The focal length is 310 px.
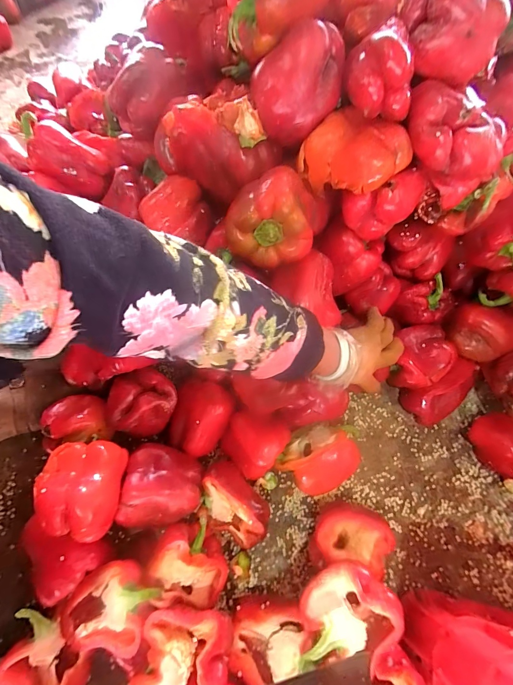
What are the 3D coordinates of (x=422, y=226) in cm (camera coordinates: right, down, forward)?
(25.3, -17.6, 47.1)

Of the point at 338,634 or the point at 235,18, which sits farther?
the point at 235,18

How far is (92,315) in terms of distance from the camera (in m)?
0.186

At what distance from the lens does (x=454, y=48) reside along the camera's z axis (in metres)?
0.353

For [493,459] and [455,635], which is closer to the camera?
[455,635]

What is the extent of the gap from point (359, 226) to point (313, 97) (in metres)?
0.162

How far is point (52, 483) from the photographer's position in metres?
0.365

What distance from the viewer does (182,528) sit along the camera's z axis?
0.416m

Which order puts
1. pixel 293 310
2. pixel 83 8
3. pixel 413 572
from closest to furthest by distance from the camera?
pixel 293 310 → pixel 413 572 → pixel 83 8

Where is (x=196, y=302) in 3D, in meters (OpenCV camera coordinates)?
(-0.044, -0.029, 0.228)

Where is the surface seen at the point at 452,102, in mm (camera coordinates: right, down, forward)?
(220, -270, 349)

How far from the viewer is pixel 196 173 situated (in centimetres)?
42.3

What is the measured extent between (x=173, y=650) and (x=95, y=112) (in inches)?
34.23

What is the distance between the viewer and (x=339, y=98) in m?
0.400

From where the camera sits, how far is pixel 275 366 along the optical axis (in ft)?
1.030

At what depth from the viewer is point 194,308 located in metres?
0.228

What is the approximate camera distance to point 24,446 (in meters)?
0.500

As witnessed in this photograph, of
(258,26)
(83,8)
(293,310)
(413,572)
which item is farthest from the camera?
(83,8)

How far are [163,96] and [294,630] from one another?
2.338ft

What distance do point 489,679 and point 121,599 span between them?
14.36 inches

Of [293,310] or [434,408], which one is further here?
[434,408]

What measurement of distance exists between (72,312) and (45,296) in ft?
0.044
